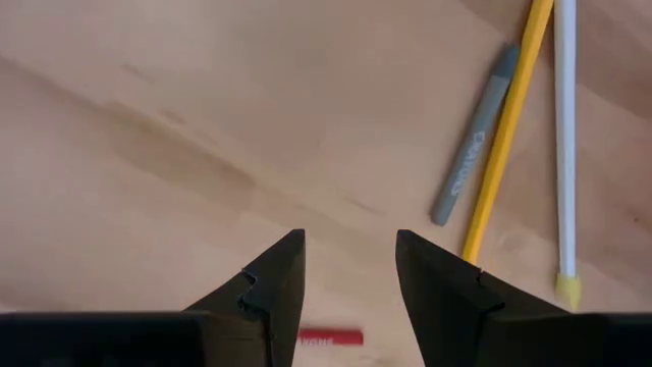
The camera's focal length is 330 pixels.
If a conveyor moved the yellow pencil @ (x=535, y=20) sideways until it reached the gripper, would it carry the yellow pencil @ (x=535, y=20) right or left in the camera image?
left
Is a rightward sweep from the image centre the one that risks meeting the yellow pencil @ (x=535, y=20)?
yes
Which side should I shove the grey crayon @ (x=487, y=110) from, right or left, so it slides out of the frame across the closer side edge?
left
